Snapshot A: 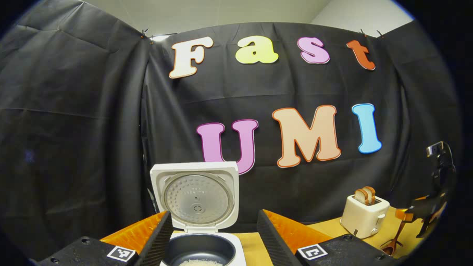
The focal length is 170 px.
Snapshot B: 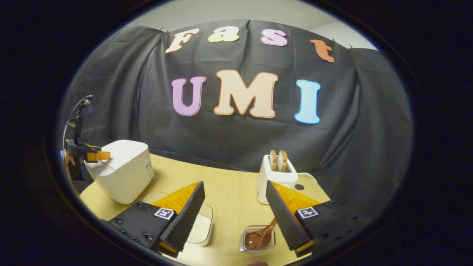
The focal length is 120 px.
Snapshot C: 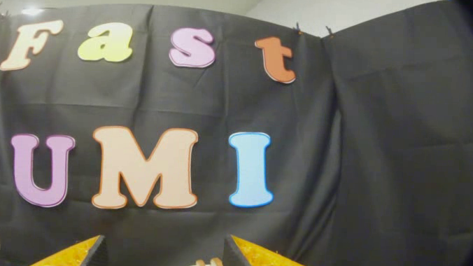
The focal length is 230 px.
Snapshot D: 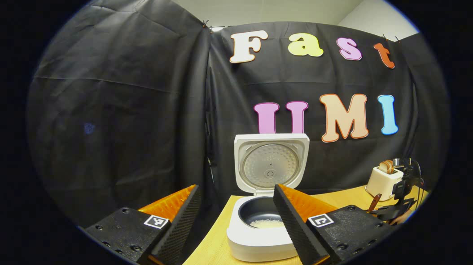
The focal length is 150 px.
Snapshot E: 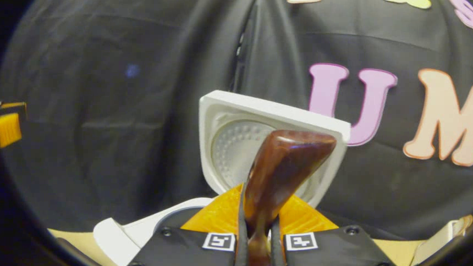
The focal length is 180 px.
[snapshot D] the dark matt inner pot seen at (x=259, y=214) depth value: 17.7 inches.
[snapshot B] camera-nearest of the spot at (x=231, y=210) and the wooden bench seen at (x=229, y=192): The spot at (x=231, y=210).
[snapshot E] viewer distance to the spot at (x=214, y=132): 11.8 inches.
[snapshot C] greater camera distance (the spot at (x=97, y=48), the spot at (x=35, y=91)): The spot at (x=97, y=48).
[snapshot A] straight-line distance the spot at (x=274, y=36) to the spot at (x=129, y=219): 51.9 inches.
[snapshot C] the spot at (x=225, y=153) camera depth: 32.1 inches.
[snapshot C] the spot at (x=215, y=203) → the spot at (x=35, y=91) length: 33.3 inches.
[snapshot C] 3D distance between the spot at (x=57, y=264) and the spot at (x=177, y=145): 27.8 inches.
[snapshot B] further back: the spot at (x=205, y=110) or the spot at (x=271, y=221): The spot at (x=205, y=110).
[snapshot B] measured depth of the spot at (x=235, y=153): 29.8 inches.
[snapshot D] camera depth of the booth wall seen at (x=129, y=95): 15.0 inches.
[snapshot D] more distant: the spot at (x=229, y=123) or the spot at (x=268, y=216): The spot at (x=229, y=123).
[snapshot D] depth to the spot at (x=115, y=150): 13.2 inches.
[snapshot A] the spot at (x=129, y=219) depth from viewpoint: 22.0 inches.
